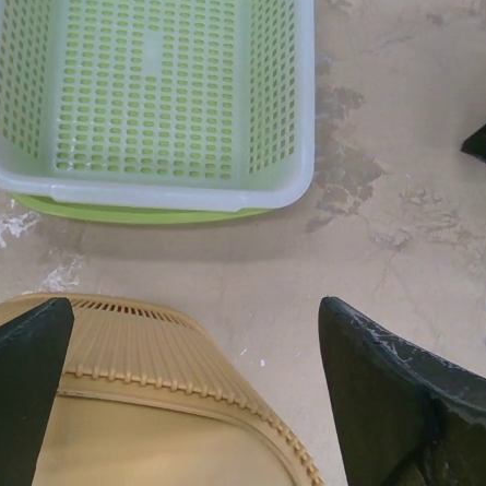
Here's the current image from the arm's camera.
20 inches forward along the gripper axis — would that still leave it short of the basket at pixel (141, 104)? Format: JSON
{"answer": false}

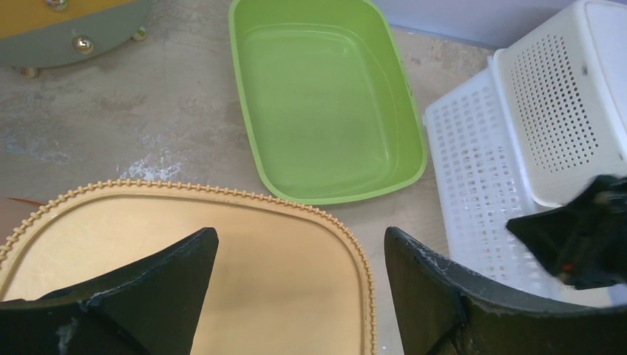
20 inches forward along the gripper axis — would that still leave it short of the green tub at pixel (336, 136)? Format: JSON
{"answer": false}

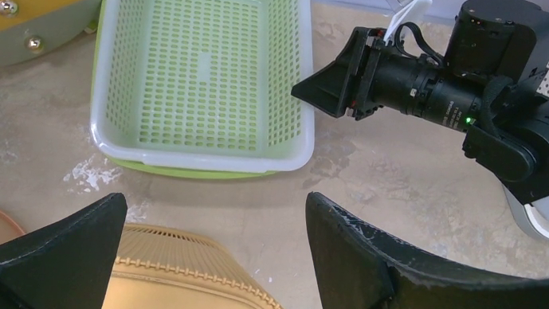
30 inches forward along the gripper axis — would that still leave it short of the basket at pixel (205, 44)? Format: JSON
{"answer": false}

